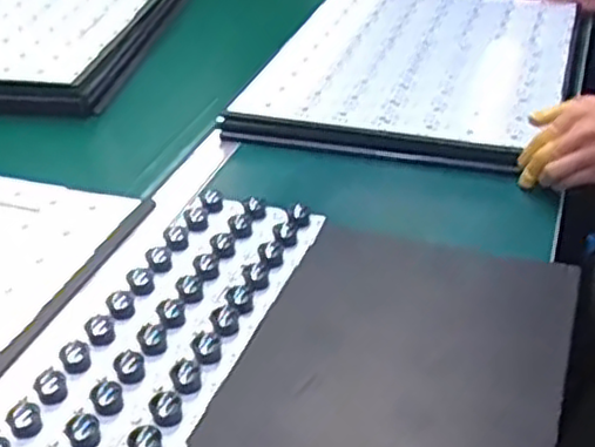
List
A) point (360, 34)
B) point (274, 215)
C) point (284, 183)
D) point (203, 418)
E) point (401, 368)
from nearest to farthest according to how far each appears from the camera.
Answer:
1. point (203, 418)
2. point (401, 368)
3. point (274, 215)
4. point (284, 183)
5. point (360, 34)

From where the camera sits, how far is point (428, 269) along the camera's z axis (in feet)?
2.272

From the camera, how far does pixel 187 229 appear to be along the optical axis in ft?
2.435

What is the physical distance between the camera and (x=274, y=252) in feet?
2.298

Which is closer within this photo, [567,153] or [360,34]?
[567,153]

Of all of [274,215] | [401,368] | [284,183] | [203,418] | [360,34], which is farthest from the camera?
[360,34]

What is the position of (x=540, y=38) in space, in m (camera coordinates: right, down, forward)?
(0.305, -0.231, 1.049)

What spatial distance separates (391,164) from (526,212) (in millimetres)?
145

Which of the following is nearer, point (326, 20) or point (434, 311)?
point (434, 311)

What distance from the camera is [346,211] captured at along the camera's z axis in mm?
843

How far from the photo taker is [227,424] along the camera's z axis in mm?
552

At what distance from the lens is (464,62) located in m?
0.991

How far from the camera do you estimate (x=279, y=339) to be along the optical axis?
2.048 feet

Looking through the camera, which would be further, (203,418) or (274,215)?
(274,215)

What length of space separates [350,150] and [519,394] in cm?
36.7

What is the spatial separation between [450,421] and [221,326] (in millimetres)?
183

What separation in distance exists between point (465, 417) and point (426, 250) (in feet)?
0.660

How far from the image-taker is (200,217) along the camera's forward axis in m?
0.749

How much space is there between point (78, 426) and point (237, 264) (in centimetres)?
21.8

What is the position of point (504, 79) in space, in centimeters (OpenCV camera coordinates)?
(23.7, -16.4, 95.5)

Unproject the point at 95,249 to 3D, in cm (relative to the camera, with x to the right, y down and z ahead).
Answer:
(-17.7, 2.3, 71.5)

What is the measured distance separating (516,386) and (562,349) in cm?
4.9

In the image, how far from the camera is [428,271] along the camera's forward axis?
686mm
